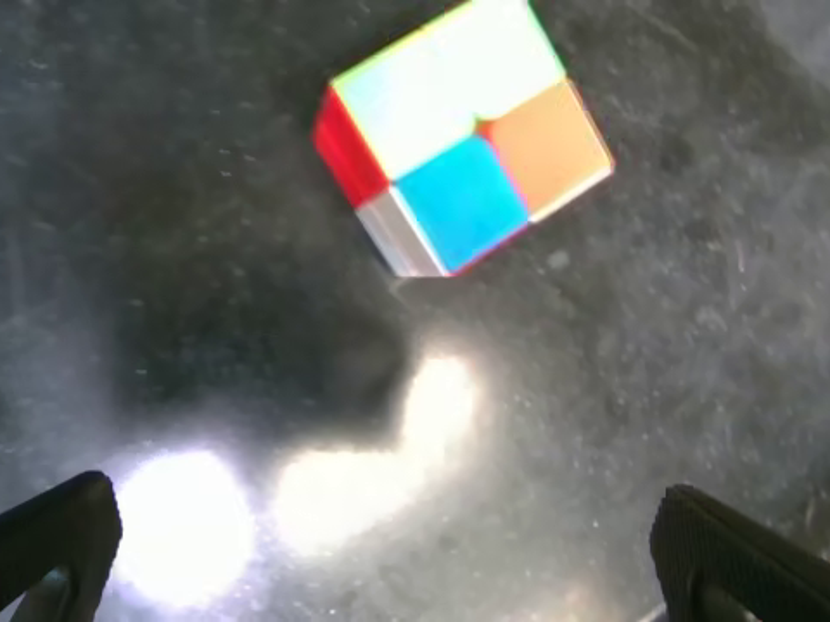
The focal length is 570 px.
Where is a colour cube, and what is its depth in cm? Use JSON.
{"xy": [462, 139], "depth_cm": 12.5}
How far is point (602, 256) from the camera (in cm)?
18.6
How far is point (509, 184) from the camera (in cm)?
12.8
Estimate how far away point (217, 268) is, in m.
0.16
